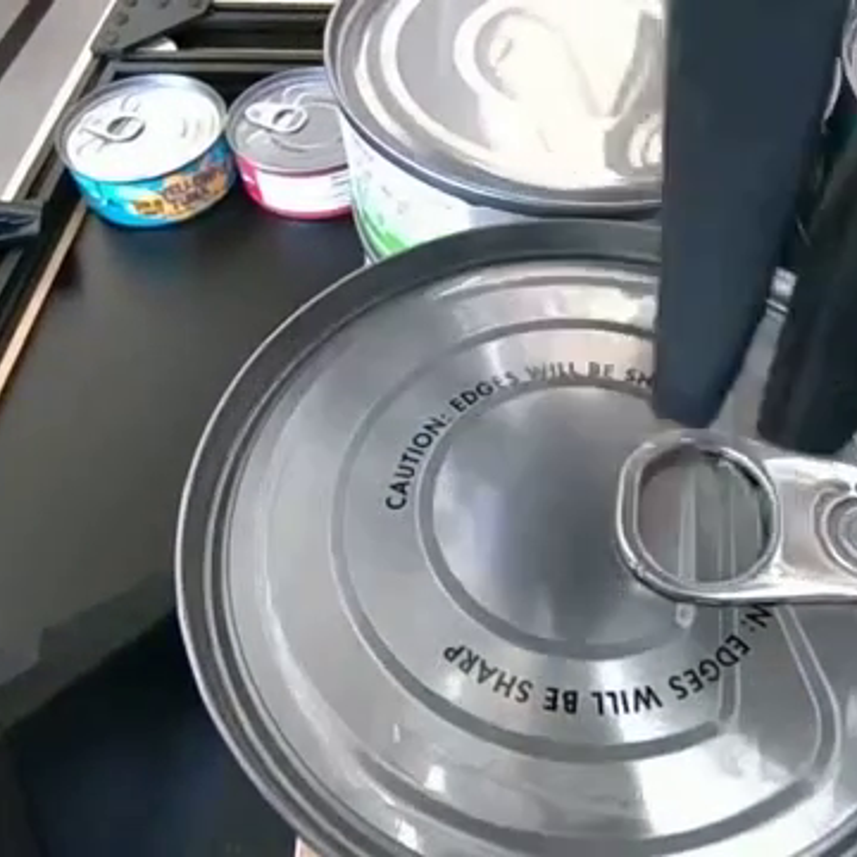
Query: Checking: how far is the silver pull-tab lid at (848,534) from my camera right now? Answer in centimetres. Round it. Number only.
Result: 8
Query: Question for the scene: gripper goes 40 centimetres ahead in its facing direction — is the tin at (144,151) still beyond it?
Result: no
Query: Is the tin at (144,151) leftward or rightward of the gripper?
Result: left
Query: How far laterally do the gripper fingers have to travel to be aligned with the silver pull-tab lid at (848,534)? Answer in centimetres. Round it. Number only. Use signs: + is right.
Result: +3
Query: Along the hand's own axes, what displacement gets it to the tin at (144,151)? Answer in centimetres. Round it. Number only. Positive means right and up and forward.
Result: [-18, +6, +30]
